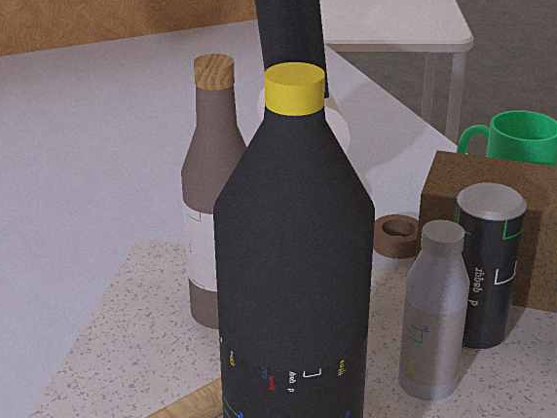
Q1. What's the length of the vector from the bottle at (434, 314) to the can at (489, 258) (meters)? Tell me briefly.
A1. Best guess: 0.074 m.

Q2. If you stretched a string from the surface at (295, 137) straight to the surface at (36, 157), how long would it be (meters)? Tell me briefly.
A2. roughly 0.658 m

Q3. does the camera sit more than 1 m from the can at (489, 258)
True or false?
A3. False

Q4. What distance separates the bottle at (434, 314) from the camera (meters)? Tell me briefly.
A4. Roughly 0.651 m.

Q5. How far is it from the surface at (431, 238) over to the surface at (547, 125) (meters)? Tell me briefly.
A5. Approximately 0.301 m.

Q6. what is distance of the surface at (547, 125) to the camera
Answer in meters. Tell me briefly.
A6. 0.871 m or so.

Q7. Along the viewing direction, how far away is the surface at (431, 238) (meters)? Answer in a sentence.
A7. It's roughly 0.633 m from the lens.

